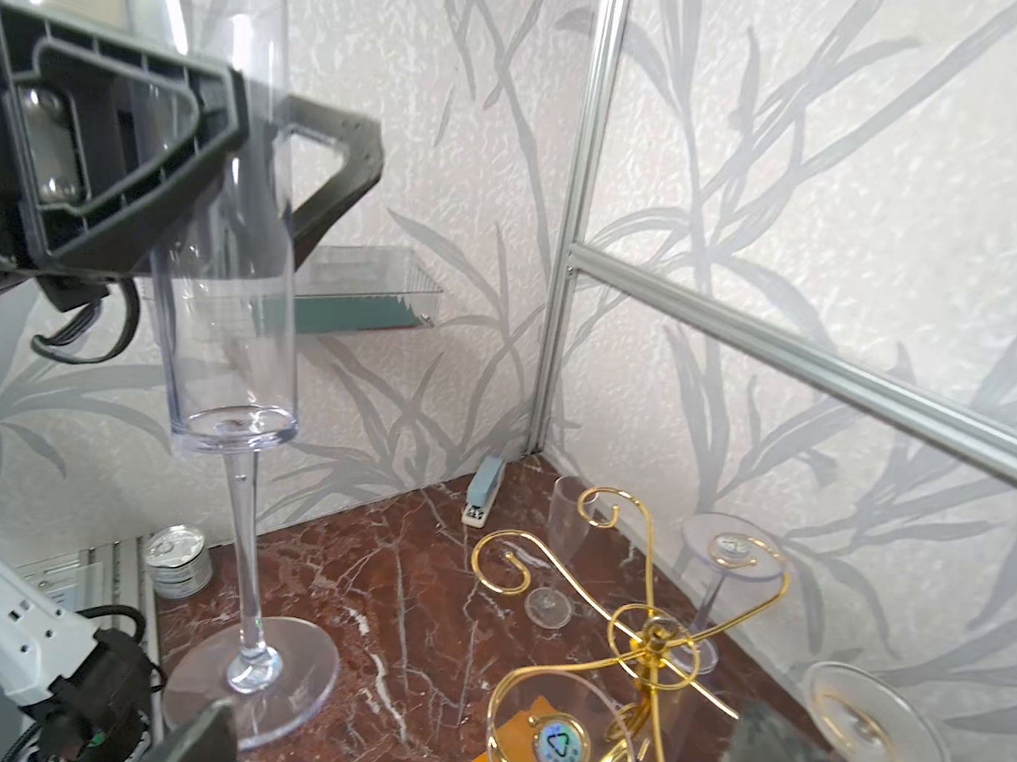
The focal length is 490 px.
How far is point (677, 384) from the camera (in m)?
0.774
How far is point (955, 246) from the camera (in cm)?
47.3
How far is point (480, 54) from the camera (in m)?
0.676
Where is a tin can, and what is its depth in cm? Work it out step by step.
Pixel: (176, 553)
Opposite edges: (168, 527), (186, 597)
Apparent span = sqrt((186 - 168)^2 + (597 - 527)^2) = 72 px
Actual span ≈ 9.5 cm
Distance from the camera = focal length * actual span / apparent span = 490 * 9.5 / 72 = 64.7 cm
